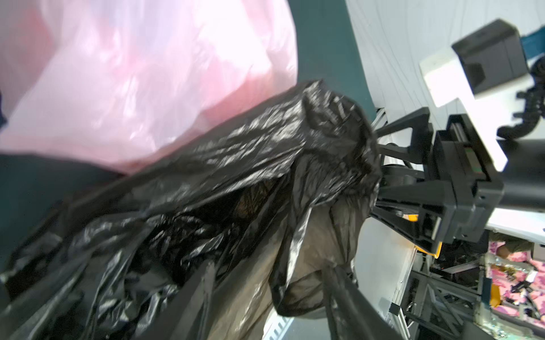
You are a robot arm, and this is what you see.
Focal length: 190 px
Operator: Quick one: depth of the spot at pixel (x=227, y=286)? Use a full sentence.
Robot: In camera coordinates, the spot at pixel (x=227, y=286) has a depth of 180 millimetres.
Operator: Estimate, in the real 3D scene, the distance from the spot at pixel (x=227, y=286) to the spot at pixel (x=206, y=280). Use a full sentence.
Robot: The distance from the spot at pixel (x=227, y=286) to the spot at pixel (x=206, y=280) is 118 millimetres.
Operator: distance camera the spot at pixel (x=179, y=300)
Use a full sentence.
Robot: Looking through the camera, the spot at pixel (x=179, y=300) is about 68 millimetres away.
